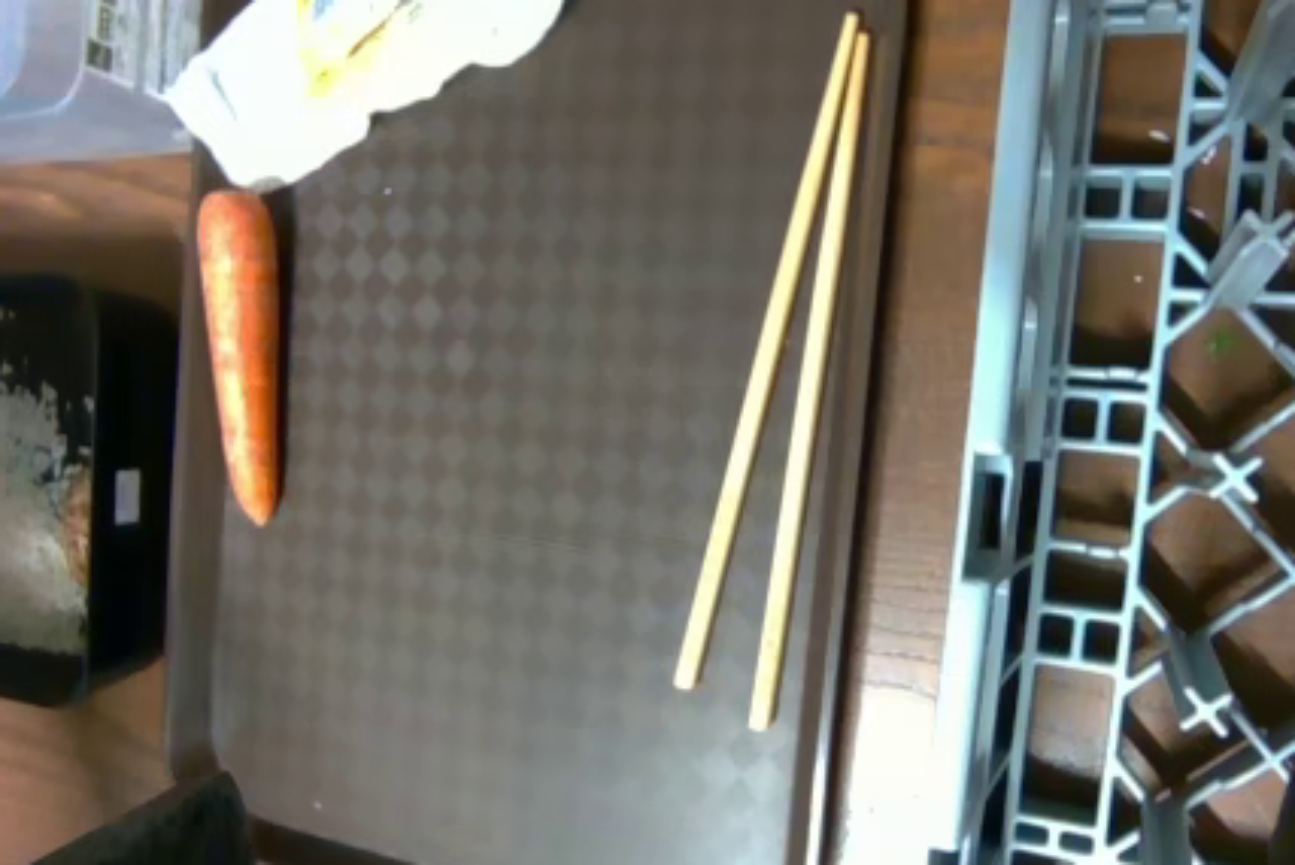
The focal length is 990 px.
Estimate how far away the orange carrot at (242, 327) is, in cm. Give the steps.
True size ≈ 13.5 cm
Opposite edges: (232, 194), (259, 523)
Size in pixels = √((259 − 232)² + (523 − 194)²) = 330 px
Depth = focal length × true size / size in pixels = 990 × 13.5 / 330 = 40.5 cm
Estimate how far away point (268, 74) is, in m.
0.395
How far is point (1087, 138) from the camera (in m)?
0.297
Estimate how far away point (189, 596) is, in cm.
43.1
